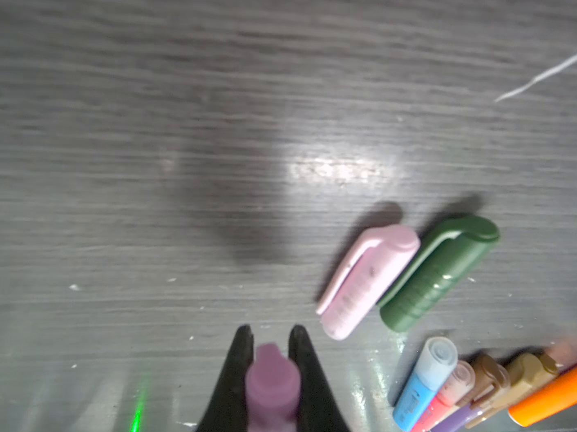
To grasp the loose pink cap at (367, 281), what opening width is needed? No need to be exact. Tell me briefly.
Looks like 18 mm.
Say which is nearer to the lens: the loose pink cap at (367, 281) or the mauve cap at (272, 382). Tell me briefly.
Going with the mauve cap.
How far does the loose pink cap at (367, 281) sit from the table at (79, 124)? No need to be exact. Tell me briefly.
Close to 99 mm.
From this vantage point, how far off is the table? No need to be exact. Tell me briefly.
67 mm or so.
